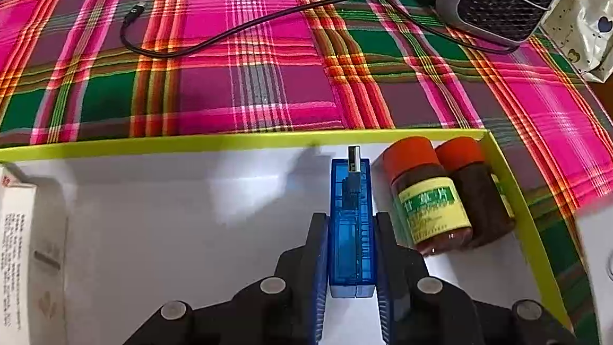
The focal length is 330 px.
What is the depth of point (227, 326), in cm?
6.2
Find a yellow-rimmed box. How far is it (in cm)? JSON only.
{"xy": [249, 140], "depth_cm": 13.6}
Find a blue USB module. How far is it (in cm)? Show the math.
Location: (351, 216)
Edges: (330, 222), (373, 222)
Span in pixels = 373 - 330 = 43 px
Actual span: about 1.6 cm
Distance from the camera = focal length * actual span / span in pixels = 330 * 1.6 / 43 = 12.3 cm
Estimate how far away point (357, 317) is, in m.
0.130
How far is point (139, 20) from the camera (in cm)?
20.2
